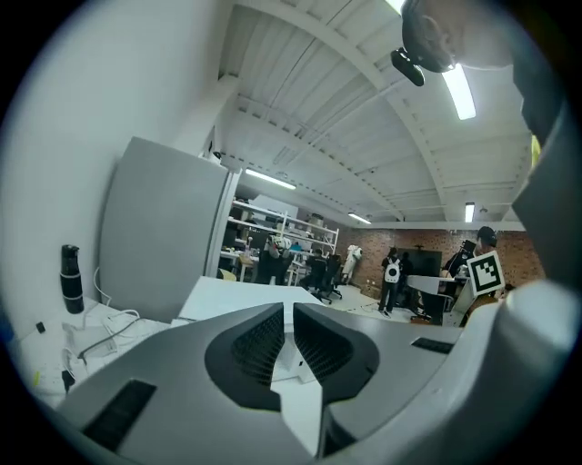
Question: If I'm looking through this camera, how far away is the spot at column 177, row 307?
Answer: ~0.49 m

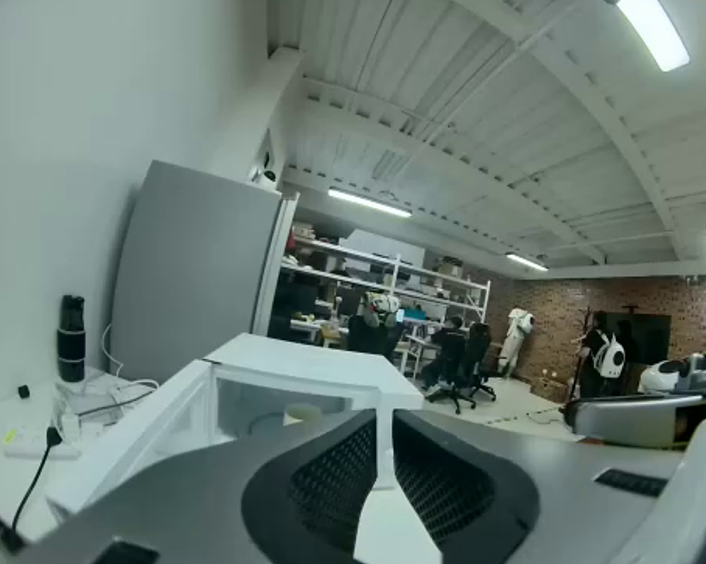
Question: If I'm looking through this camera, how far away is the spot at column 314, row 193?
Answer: ~3.70 m

